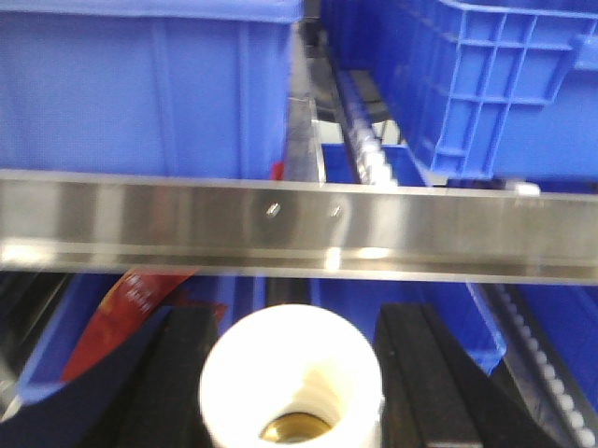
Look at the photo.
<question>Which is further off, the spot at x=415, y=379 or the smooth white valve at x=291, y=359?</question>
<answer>smooth white valve at x=291, y=359</answer>
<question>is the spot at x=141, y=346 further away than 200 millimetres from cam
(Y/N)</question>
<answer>N</answer>
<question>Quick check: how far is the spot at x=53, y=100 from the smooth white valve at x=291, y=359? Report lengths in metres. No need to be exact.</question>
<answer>0.32</answer>
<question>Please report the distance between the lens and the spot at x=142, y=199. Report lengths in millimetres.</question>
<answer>386</answer>
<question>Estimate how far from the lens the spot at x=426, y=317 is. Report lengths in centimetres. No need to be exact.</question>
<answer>10</answer>
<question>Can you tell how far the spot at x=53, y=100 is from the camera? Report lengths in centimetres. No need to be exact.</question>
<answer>35</answer>
